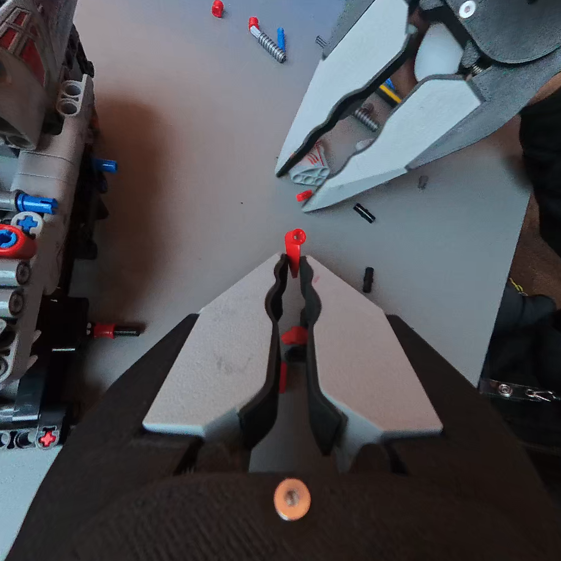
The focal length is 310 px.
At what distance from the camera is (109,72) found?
0.196 metres

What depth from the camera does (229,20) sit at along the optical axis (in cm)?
23.8

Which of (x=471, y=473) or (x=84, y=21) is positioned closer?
(x=471, y=473)

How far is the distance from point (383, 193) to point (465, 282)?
86 millimetres

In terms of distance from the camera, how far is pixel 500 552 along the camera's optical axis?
0.042 m

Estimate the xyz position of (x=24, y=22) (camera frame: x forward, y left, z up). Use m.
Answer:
(0.099, 0.078, 0.079)

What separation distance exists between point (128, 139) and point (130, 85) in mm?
41

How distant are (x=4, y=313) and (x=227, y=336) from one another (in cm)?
5.5

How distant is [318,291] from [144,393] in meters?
0.060

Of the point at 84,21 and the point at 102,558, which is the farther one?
the point at 84,21

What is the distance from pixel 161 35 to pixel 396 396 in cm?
26.5

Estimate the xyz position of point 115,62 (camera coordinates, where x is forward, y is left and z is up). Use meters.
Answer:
(0.199, 0.102, 0.135)

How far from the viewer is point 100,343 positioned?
14.5 centimetres

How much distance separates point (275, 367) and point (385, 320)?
0.037m

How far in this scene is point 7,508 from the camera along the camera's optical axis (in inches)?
4.68

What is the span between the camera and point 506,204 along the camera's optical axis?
0.818 feet

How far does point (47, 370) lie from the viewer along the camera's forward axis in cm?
11.8

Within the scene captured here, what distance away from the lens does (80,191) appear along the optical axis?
0.129m

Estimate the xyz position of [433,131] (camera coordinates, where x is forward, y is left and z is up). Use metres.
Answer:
(0.146, -0.075, 0.072)

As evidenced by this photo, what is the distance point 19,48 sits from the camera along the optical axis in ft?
0.319
